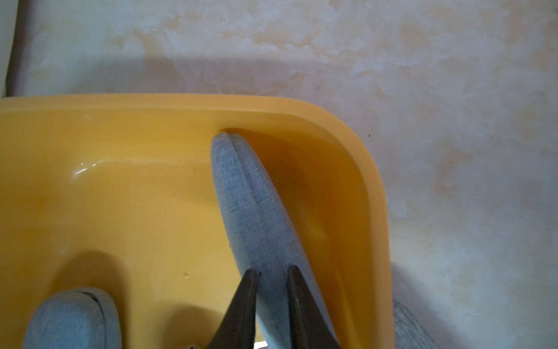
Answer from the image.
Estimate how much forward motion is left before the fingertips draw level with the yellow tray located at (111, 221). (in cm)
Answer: 6.6cm.
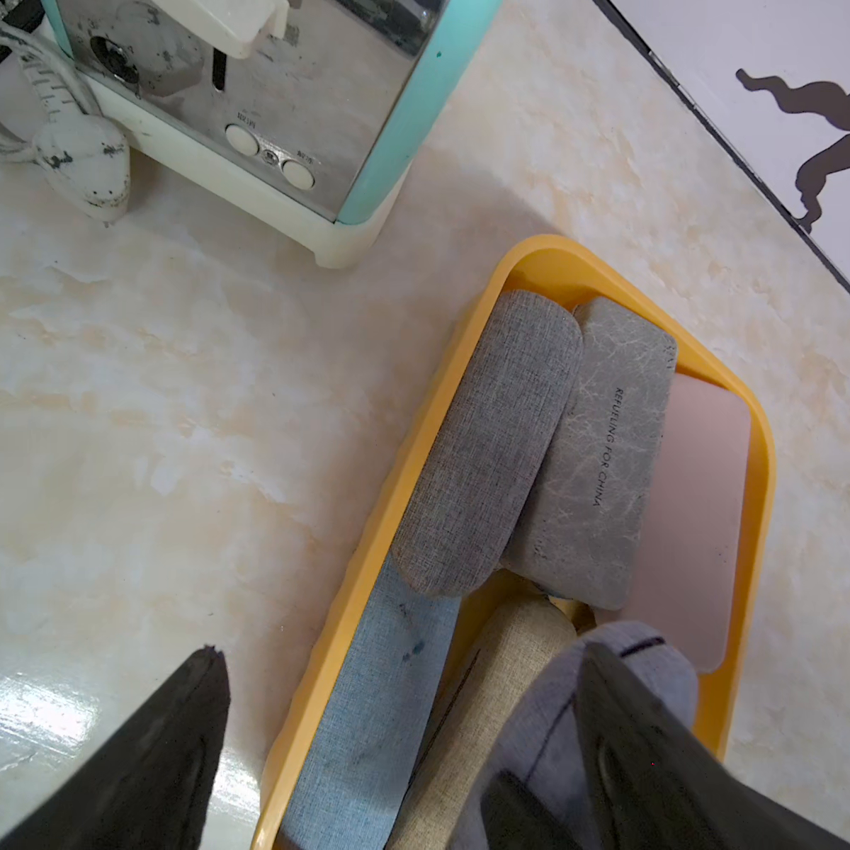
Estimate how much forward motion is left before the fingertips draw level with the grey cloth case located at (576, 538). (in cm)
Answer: 13.1cm.
